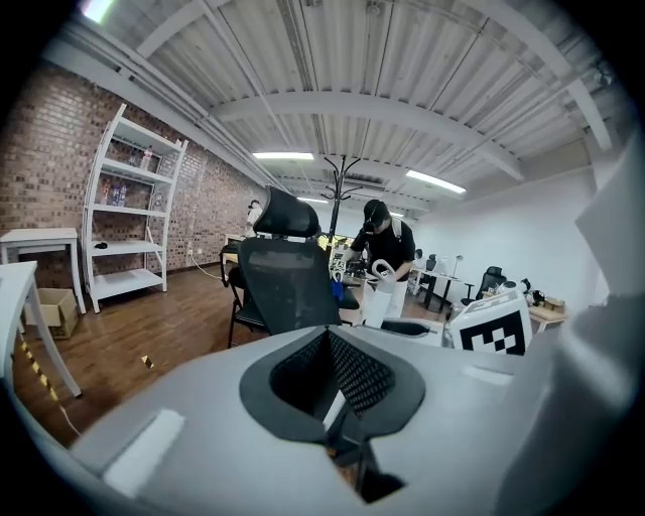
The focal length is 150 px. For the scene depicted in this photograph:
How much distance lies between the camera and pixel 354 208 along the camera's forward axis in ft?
15.345

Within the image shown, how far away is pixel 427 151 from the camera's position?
83.23 inches

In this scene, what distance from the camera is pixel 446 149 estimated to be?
1.856 meters

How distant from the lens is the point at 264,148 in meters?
3.014

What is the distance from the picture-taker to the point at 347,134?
227.7cm

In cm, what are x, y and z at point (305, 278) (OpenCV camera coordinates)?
(-6.1, 9.1, 55.5)

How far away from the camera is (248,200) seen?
12.037 ft

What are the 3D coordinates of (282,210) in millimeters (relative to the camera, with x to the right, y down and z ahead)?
(-137, -152, 503)

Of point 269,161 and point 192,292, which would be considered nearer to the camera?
point 192,292

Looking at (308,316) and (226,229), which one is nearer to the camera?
(308,316)

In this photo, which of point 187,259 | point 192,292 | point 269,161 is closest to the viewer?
point 192,292

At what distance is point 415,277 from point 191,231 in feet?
17.292

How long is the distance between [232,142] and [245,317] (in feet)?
9.928

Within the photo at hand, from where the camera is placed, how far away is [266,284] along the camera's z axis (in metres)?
0.383

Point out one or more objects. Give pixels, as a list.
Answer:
- handle (335, 407)

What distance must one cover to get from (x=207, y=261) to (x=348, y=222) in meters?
3.979

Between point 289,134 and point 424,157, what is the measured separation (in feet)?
8.687

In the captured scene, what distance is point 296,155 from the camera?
89.54 inches
